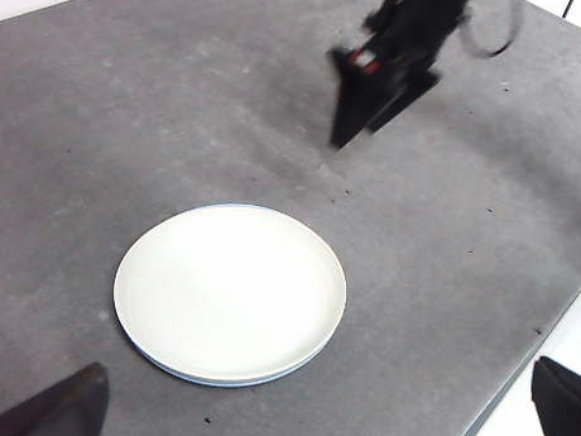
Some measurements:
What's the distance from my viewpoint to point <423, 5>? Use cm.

48.7 cm

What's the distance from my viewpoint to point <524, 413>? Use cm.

48.3 cm

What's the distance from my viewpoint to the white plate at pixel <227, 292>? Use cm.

53.5 cm

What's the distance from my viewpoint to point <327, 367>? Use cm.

49.9 cm

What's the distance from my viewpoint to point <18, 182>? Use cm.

61.5 cm

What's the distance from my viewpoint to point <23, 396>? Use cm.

46.0 cm

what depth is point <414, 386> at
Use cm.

49.3 cm

